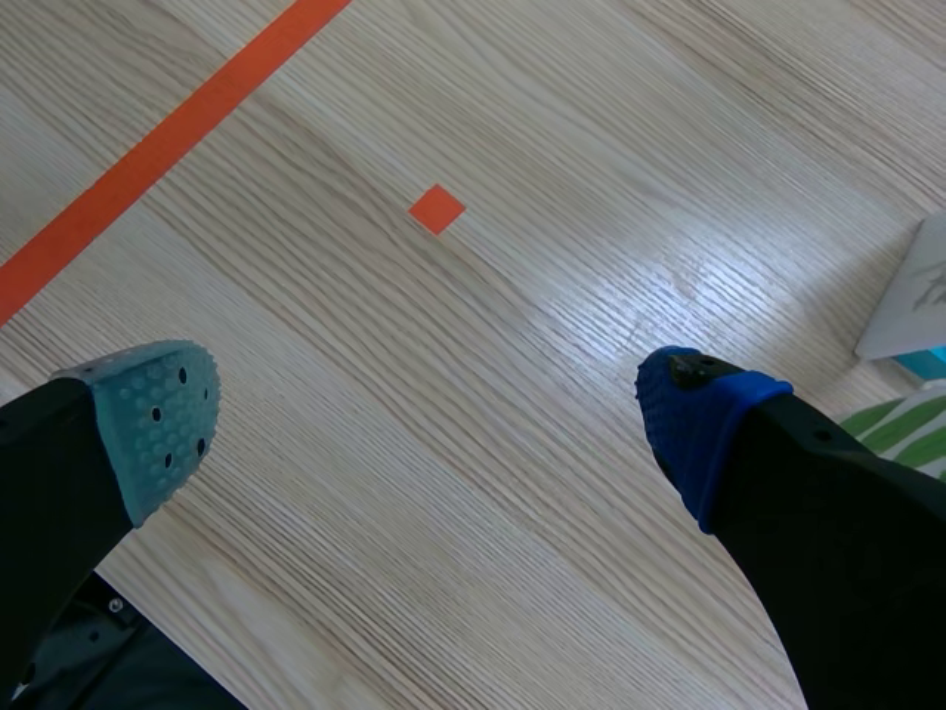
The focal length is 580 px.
the small orange-red square span across: 2.0 centimeters
the small orange-red square camera range: 27.2 centimeters
